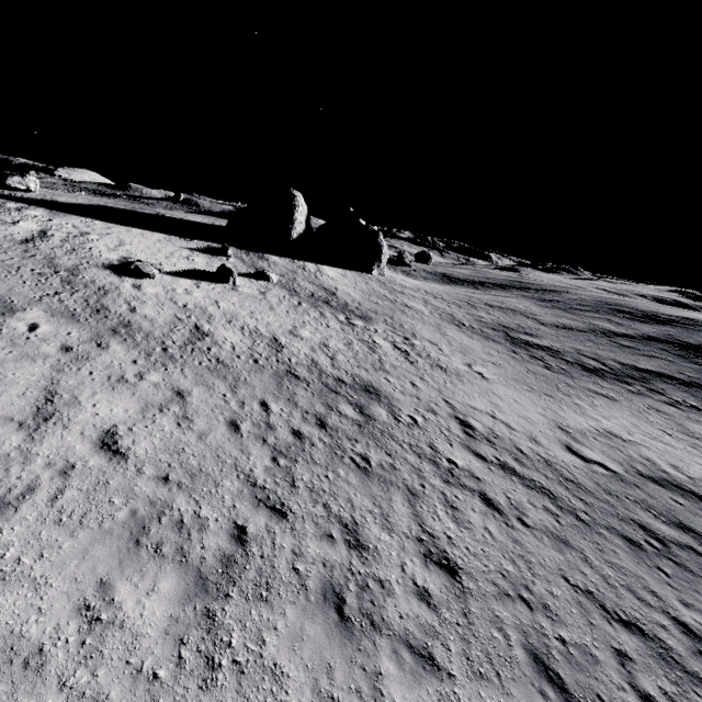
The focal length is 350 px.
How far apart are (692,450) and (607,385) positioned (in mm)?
7570

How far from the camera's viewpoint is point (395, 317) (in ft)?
98.2

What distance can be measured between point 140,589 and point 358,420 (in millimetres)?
8259

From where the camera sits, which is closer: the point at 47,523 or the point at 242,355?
the point at 47,523

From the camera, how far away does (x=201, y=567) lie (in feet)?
22.0

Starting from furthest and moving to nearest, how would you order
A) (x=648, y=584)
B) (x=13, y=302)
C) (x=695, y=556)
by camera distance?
(x=13, y=302)
(x=695, y=556)
(x=648, y=584)

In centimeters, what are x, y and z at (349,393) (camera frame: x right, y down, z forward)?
(-7, 182, 1515)

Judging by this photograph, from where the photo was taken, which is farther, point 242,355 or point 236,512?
point 242,355

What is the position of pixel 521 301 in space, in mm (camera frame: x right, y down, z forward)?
(27972, -8185, 57562)

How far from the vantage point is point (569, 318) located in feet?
148

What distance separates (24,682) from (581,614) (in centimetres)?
1004

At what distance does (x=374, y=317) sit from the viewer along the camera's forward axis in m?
28.4

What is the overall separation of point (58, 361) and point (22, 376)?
1.21 metres

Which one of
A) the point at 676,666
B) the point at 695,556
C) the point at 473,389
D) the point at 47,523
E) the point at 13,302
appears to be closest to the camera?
the point at 47,523

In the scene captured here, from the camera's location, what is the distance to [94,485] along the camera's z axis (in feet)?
25.1

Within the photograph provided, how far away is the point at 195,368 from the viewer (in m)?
13.4

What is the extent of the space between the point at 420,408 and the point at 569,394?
11.8 meters

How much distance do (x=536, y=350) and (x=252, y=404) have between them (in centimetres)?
2574

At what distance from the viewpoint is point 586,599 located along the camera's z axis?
8.14 m

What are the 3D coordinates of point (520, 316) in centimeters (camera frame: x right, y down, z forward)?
(2028, -413, 4200)

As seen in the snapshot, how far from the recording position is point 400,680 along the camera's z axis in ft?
19.1

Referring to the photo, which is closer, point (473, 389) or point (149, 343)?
point (149, 343)

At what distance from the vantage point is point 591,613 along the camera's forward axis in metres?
7.82
